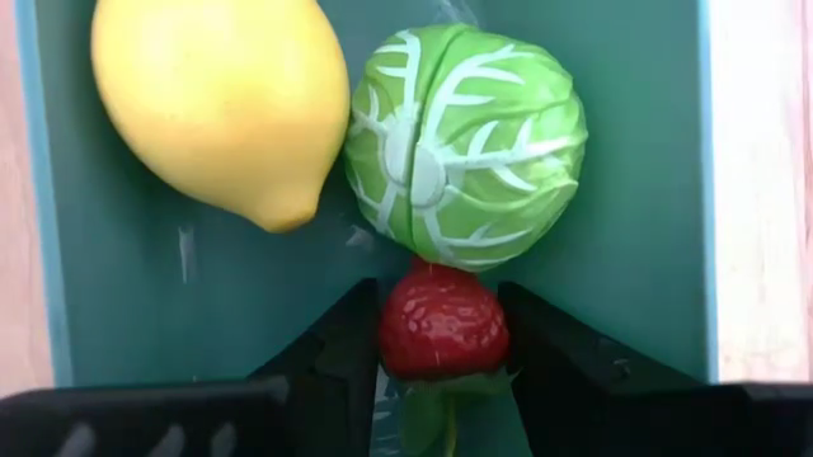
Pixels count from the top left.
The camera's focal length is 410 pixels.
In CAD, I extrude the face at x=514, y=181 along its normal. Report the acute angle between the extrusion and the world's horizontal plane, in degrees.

73

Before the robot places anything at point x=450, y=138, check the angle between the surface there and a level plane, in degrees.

25

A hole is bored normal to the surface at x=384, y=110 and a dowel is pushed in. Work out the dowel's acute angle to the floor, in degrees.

41

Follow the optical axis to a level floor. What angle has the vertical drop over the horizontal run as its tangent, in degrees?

74

